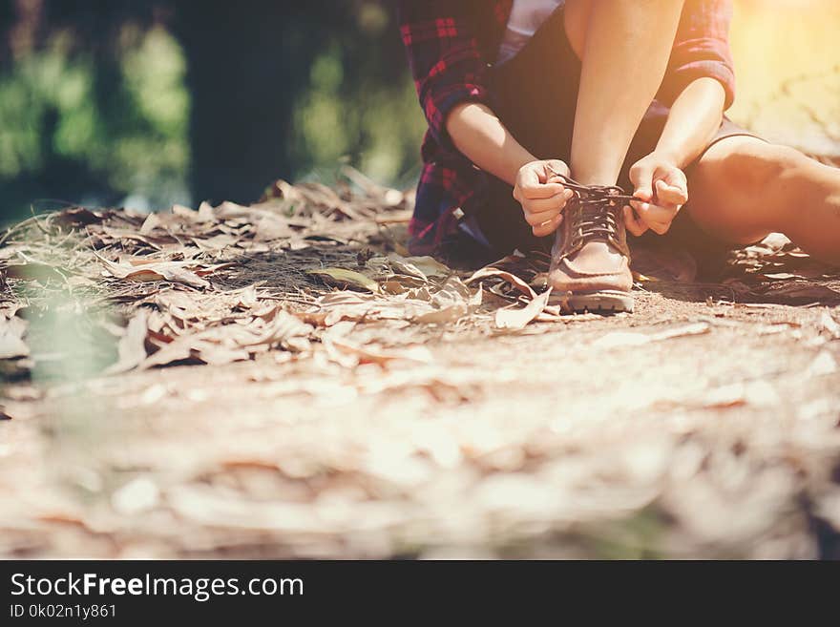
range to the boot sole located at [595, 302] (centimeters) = 127.0
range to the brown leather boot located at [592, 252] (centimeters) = 128.7
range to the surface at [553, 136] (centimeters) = 148.6
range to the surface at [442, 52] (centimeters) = 149.9
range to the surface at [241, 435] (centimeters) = 98.5
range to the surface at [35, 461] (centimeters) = 97.3
